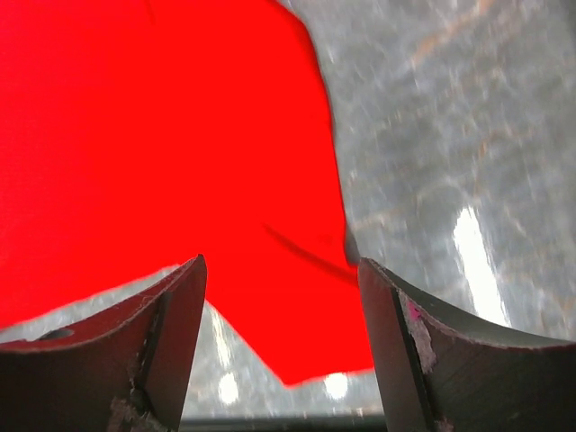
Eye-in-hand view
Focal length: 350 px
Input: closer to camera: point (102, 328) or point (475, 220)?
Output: point (102, 328)
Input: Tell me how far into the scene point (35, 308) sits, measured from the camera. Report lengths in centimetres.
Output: 44.5cm
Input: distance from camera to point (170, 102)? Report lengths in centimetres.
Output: 34.3cm
